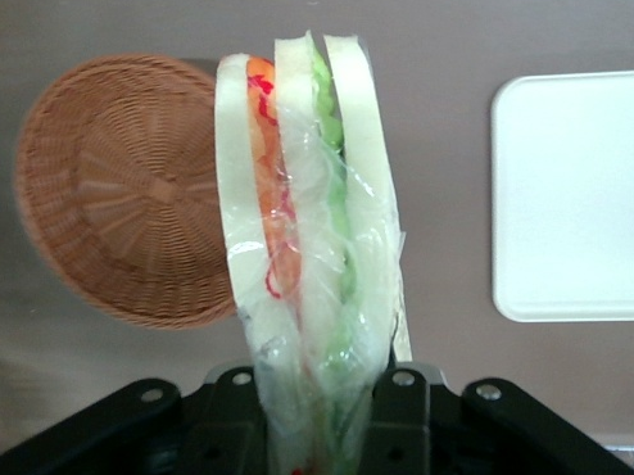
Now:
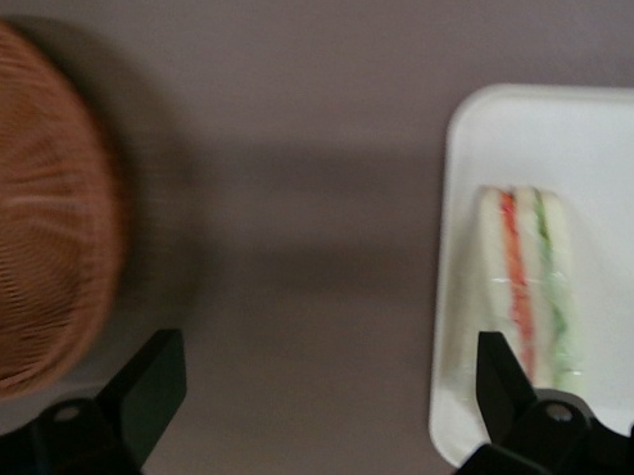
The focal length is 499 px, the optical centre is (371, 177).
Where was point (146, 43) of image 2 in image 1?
hidden
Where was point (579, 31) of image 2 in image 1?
[567, 38]
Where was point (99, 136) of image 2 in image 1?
hidden
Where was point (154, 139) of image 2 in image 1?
hidden
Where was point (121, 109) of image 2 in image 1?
hidden
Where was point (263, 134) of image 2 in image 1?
hidden
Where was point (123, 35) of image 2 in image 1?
hidden
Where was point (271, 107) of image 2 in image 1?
hidden
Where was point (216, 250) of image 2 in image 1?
hidden
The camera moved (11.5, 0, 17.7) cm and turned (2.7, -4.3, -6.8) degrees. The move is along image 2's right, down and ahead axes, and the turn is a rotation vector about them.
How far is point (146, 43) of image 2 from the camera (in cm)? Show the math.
Match in image 1: hidden, so can't triangulate
Depth by eye ≈ 34.9 cm
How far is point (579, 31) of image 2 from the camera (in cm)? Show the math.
Match in image 1: (567, 38)
Lens distortion: small
Corrected for the turn = (567, 38) rotated by (-2.7, 4.3, 6.8) degrees = (623, 86)
Parallax in y = 86 − 31 = 55 px
Pixels from centre = 86 − 177 = -91 px
Depth = (focal length × move down − pixels from centre × move ahead) ÷ parallax = (499 × 0 − (-91) × 17.7) ÷ 55 = (0 − (-1610.7)) ÷ 55 = 1610.7 ÷ 55 = 29.3 cm
